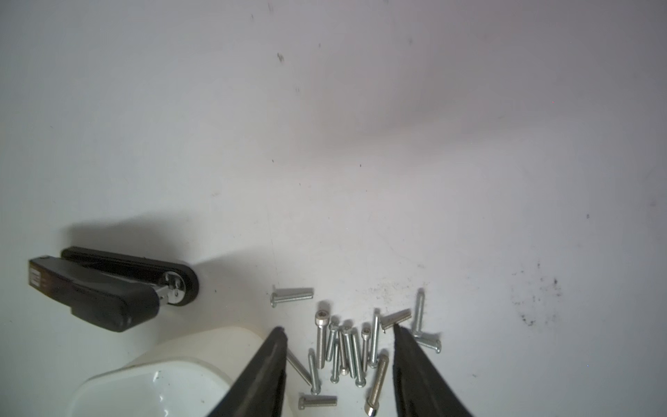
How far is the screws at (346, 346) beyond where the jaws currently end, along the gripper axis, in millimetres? 69mm
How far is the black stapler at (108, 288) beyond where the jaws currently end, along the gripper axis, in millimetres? 70mm
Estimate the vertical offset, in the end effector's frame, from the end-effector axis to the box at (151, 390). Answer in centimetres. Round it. down by 17cm
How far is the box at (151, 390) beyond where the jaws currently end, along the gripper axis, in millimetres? 70mm
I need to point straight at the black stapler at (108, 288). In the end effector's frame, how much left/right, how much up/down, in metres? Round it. left by 0.17m, down by 0.04m
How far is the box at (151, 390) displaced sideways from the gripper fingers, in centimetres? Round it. left by 19cm
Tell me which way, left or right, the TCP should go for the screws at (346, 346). right
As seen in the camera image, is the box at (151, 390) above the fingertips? no
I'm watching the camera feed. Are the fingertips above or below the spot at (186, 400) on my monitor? above
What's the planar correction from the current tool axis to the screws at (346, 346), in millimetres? right by 11mm, down by 104mm
